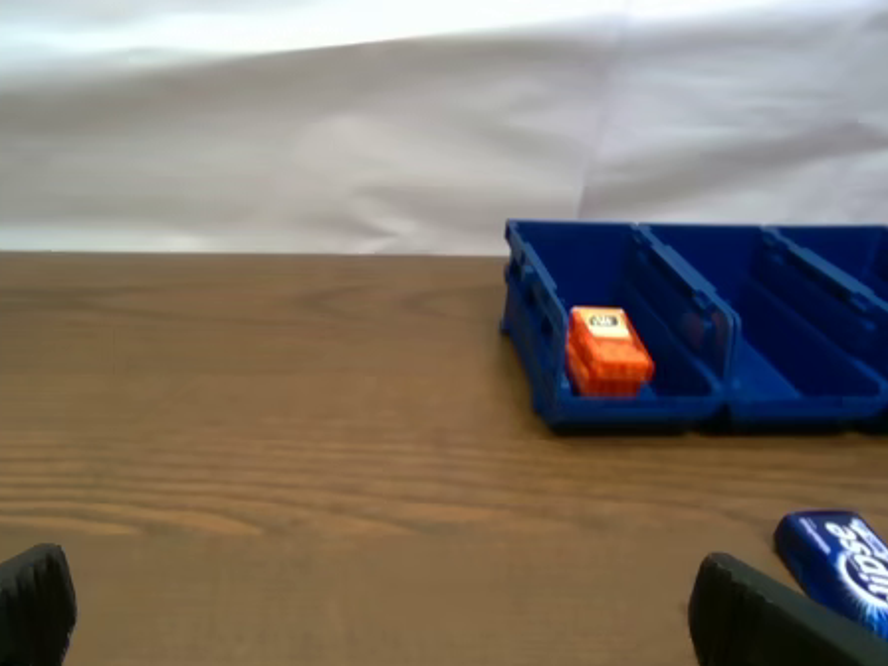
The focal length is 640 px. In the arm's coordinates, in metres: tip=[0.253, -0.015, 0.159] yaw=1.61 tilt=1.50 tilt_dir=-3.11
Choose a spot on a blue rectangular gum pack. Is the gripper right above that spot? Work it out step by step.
Blue rectangular gum pack: at (851, 573)
Going straight down, the gripper lands: below the image
Offset right in the image ≈ 0.206 m
Offset up in the image ≈ 0.137 m
Image right, in the arm's axes = (cos(yaw), sin(yaw)) = (cos(1.61), sin(1.61)) = (-0.039, 0.999)
Image up, in the arm's axes = (-sin(yaw), cos(yaw)) = (-0.999, -0.039)
Move = offset right · image right + offset up · image up = 0.206 · (-0.039, 0.999) + 0.137 · (-0.999, -0.039) = (-0.145, 0.200) m
Target = tip + move = (0.253, -0.015) + (-0.145, 0.200) = (0.108, 0.185) m
Length of the move = √((-0.145)² + 0.200²) = 0.247 m
Lined up (within 0.02 m)? 0.247 ≥ 0.02, so no
